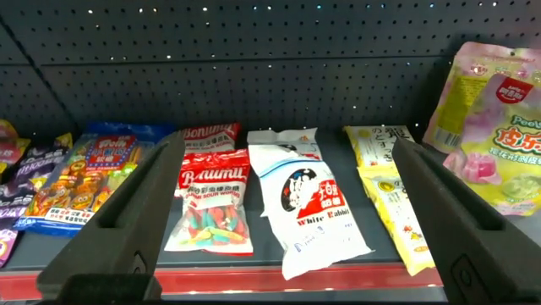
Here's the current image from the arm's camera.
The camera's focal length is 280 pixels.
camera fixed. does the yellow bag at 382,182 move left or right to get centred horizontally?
left
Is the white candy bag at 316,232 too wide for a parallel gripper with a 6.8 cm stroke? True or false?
true
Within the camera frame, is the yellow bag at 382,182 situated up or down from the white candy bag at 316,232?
up
